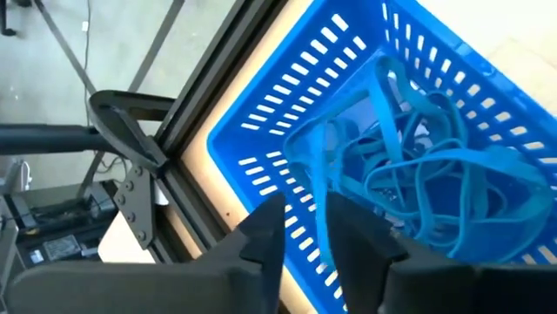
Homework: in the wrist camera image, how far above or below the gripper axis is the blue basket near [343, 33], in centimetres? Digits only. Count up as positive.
6.6
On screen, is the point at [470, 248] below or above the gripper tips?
below
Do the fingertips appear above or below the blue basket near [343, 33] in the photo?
below
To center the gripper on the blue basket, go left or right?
right
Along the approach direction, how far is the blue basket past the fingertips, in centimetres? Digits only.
5.2
